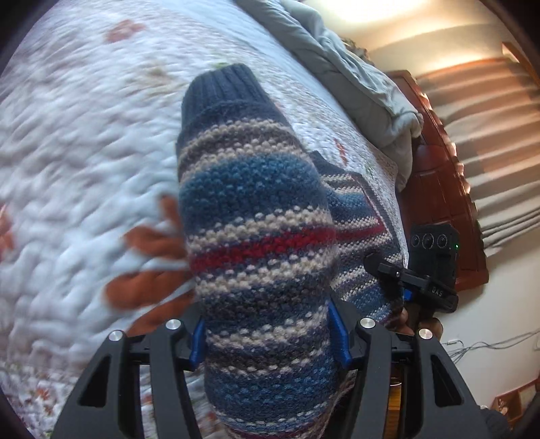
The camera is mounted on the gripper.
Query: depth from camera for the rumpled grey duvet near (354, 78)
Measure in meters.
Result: 0.652 m.
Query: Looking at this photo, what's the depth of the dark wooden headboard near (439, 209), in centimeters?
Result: 97.5 cm.
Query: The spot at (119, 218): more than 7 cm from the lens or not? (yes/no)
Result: Yes.
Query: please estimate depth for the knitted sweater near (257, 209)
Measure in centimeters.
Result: 7.6 cm.
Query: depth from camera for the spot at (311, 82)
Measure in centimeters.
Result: 60.7 cm.
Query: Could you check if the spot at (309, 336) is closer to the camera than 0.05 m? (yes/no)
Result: No.
